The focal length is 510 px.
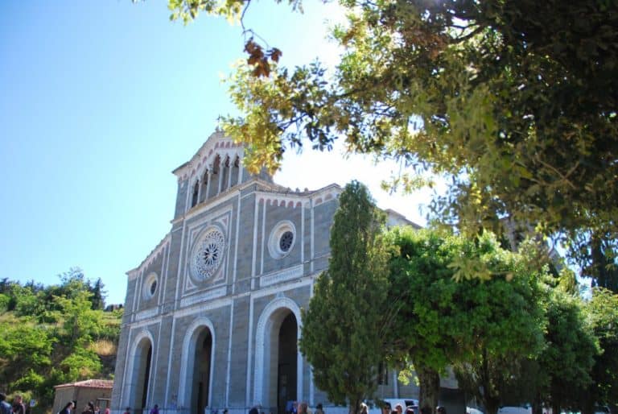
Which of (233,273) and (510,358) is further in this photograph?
(233,273)

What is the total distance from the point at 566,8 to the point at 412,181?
10.4 ft

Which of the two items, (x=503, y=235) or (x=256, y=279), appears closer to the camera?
(x=503, y=235)

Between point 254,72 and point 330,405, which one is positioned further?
point 330,405

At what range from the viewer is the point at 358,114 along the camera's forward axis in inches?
270

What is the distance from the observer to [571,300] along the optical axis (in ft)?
56.9

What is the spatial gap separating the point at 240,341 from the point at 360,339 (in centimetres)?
1088

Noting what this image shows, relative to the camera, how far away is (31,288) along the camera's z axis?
76875mm

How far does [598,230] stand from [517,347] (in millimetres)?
7707

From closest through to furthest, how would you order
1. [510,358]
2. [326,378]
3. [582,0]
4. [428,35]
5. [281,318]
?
[582,0] → [428,35] → [326,378] → [510,358] → [281,318]

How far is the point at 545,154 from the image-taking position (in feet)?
17.1

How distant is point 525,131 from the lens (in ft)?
18.0

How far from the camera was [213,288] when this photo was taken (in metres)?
24.0

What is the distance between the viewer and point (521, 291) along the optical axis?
44.6 ft

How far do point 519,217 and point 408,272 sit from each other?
878cm

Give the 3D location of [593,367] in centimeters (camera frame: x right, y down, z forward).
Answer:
(1058, 597, 1911)

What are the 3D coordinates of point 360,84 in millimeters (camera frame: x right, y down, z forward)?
(669, -1606, 6723)

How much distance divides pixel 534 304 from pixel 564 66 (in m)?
10.0

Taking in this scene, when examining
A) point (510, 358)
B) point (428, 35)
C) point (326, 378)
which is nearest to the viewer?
point (428, 35)

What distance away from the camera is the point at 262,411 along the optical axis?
19406 mm

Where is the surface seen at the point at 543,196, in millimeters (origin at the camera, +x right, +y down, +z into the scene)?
(2244, -96, 4914)

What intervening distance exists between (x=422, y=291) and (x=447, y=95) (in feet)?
28.8

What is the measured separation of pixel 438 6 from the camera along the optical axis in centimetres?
570
